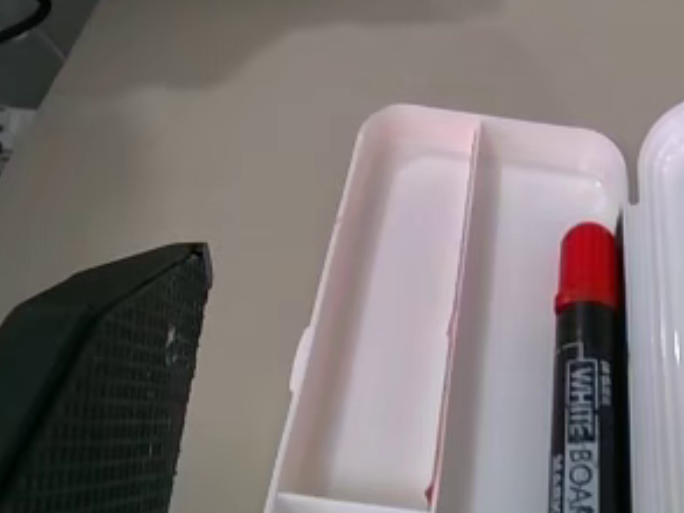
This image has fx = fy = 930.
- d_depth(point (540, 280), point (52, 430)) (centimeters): 20.3
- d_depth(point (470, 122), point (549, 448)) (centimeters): 5.5
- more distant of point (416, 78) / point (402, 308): point (416, 78)
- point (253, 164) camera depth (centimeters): 31.3
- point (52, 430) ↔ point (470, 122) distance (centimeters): 24.2
